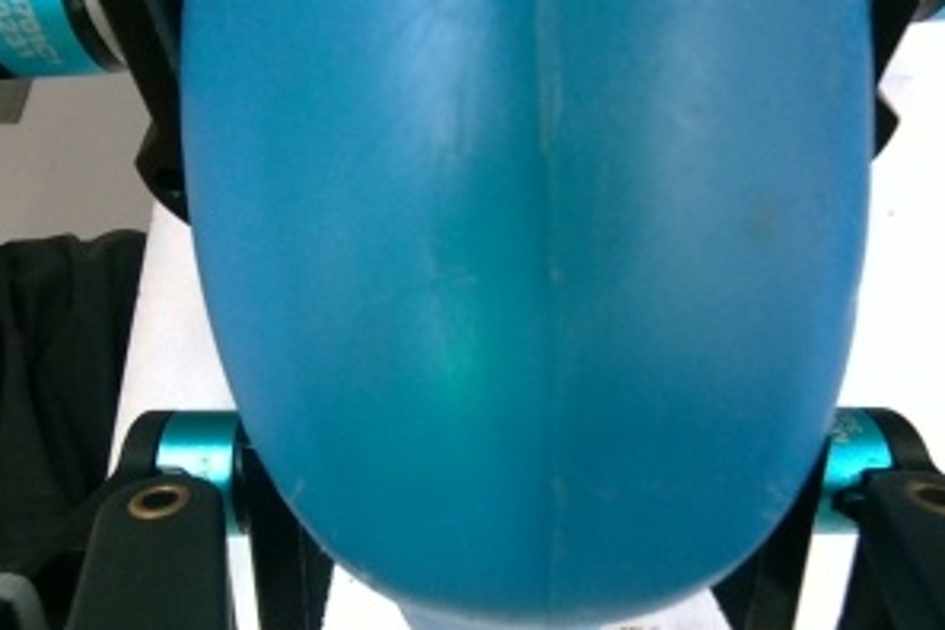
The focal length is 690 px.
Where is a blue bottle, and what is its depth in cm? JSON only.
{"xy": [529, 147], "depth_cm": 4.6}
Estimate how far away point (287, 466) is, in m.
0.061
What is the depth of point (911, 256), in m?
0.360
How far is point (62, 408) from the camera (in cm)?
35.1
